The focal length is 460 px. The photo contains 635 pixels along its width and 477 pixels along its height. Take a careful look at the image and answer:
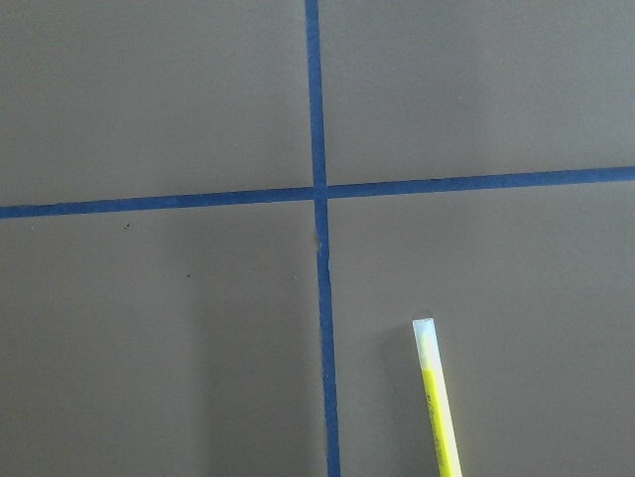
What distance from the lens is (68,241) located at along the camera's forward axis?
0.378m

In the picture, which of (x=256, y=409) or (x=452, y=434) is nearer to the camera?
(x=452, y=434)

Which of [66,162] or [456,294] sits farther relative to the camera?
[66,162]

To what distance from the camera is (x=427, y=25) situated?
0.347 metres

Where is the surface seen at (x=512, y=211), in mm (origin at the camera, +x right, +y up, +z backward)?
(145, 19, -344)

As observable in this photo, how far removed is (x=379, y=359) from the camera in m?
0.355

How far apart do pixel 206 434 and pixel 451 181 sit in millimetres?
278

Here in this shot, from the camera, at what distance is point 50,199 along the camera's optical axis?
37.9 centimetres

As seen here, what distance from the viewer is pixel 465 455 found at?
349 mm

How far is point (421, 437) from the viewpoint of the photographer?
1.156 ft

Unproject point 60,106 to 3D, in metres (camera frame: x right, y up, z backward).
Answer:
(-0.213, 0.107, -0.377)

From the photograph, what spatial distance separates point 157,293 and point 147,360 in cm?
5.5

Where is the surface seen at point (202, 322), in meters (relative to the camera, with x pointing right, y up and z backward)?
(-0.093, -0.068, -0.368)

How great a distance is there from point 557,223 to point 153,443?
36.0 centimetres

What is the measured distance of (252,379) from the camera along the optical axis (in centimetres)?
36.4

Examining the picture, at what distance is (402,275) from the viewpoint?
1.155 feet

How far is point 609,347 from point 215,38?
0.381 metres

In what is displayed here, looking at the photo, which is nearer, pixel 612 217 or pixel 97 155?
pixel 612 217

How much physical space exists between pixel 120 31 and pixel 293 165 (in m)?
0.179

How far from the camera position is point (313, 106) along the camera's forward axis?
0.357 m

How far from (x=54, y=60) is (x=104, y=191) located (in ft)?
0.383
